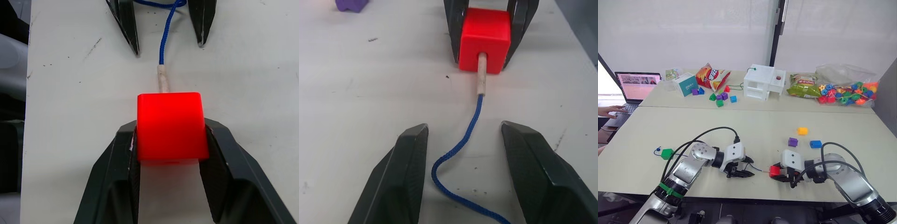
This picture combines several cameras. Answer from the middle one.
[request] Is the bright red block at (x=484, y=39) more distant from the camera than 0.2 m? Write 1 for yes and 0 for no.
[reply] 0
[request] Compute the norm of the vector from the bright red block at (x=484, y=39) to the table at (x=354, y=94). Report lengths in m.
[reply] 0.090
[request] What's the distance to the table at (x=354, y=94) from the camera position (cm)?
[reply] 12.2
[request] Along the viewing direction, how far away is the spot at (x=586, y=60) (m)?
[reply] 0.132
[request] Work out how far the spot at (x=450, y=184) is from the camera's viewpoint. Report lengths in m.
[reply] 0.088
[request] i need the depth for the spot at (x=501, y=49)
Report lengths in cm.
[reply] 11.0
